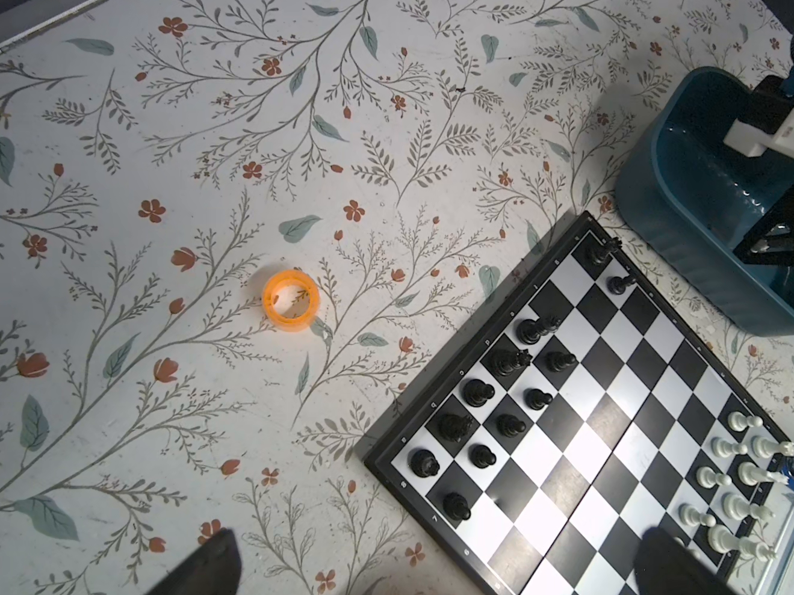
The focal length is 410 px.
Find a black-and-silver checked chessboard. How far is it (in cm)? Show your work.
Pixel: (591, 479)
Edge pixels: (483, 588), (710, 352)
Size in pixels = √((710 − 483)² + (588 − 352)²) = 327 px
Physical size ≈ 27.9 cm
Depth = focal length × physical size / size in pixels = 410 × 27.9 / 327 = 35.0 cm
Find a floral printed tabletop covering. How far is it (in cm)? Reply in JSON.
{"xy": [354, 120], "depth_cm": 34.6}
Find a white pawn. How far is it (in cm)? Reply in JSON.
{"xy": [735, 506], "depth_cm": 34.0}
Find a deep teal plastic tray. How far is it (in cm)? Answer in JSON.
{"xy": [696, 193], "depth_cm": 42.8}
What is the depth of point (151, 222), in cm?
28.9
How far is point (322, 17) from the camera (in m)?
0.36
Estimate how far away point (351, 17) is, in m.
0.36
